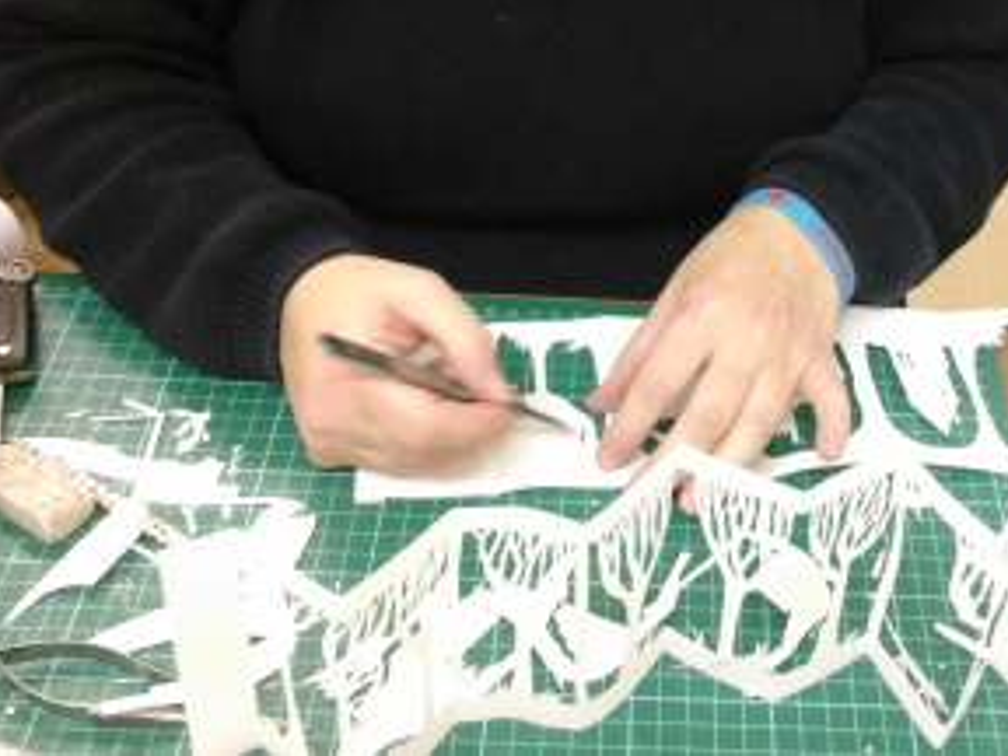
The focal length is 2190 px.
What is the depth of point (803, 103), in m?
1.116
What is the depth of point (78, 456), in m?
0.969
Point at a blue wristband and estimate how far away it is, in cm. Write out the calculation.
Pixel: (810, 232)
Endpoints: (754, 190), (855, 281)
Size in pixels = √((855 - 754)² + (281 - 190)²) = 136 px
Physical size ≈ 6.6 cm
Depth = focal length × physical size / size in pixels = 2190 × 6.6 / 136 = 106.3 cm
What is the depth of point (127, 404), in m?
0.999
